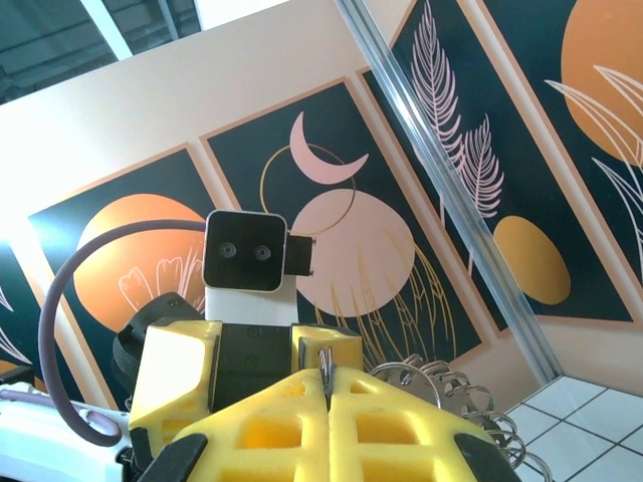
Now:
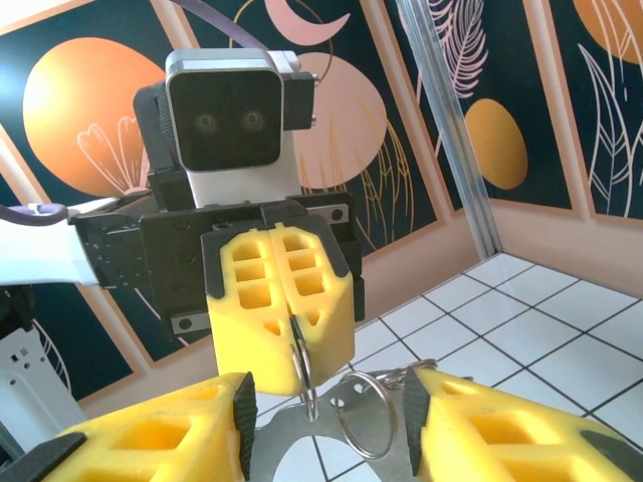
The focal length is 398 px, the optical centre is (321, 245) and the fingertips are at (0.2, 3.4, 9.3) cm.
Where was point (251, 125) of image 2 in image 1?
[261, 257]
